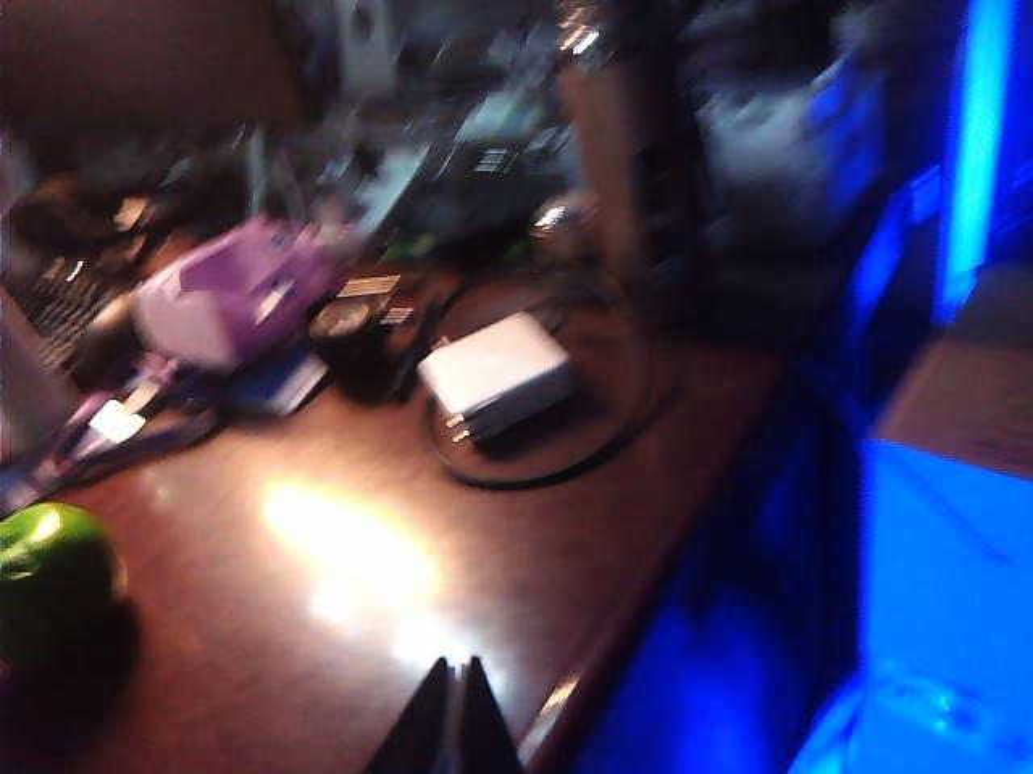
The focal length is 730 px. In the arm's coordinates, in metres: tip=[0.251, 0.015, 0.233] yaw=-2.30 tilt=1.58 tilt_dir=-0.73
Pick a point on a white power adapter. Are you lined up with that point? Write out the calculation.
White power adapter: pixel (491, 376)
Where the gripper would land if it went straight down: below the image
Offset right in the image ≈ -0.057 m
Offset up in the image ≈ 0.334 m
Image right, in the arm's axes = (cos(yaw), sin(yaw)) = (cos(-2.30), sin(-2.30)) = (-0.666, -0.746)
Image up, in the arm's axes = (-sin(yaw), cos(yaw)) = (0.746, -0.666)
Move = offset right × image right + offset up × image up = -0.057 × (-0.666, -0.746) + 0.334 × (0.746, -0.666) = (0.287, -0.180) m
New position = tip + move = (0.251, 0.015) + (0.287, -0.180) = (0.538, -0.165) m
Length of the move = √(0.287² + (-0.180)²) = 0.339 m
Lined up (within 0.02 m)? 0.339 ≥ 0.02, so no
